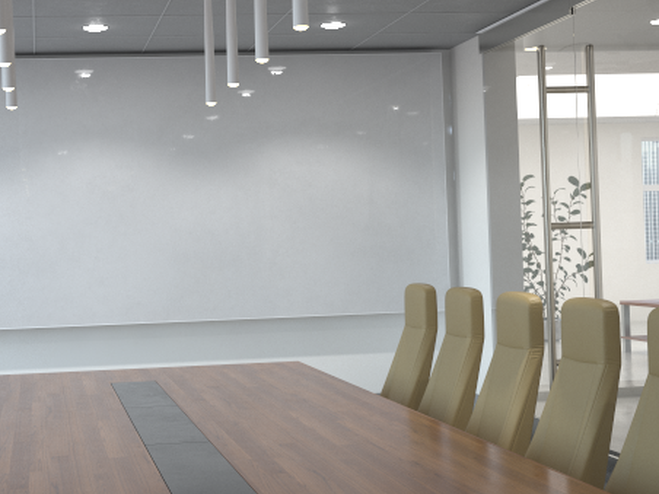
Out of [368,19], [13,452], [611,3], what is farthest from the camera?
[368,19]

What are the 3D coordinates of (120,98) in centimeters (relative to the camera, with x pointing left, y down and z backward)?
(193, -137, -1180)

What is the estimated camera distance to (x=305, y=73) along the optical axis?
12.2 m

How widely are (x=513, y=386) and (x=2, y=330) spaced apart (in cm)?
685

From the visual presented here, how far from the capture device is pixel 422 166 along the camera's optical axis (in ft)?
40.8

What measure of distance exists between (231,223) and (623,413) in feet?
14.1

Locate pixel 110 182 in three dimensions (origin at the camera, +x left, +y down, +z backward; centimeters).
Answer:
(202, -59, -1177)

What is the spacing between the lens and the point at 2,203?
455 inches

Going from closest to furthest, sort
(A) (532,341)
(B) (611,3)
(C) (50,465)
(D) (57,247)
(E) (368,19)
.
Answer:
(C) (50,465) < (A) (532,341) < (B) (611,3) < (E) (368,19) < (D) (57,247)

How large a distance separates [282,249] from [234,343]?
3.29 ft

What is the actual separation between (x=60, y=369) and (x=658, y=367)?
7985 mm

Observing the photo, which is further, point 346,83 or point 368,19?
point 346,83

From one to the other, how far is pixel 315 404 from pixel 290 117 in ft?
20.4

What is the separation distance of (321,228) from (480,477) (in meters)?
8.02

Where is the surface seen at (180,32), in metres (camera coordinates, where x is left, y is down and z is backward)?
(1.28, -1.83, -10.96)

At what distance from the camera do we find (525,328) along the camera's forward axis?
610 centimetres

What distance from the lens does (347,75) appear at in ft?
40.3

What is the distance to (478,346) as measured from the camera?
6.86m

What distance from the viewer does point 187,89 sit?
1194cm

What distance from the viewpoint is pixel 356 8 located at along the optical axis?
10201 mm

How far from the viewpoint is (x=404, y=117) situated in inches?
488

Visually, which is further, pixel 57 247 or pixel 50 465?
pixel 57 247

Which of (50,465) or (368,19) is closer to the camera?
(50,465)
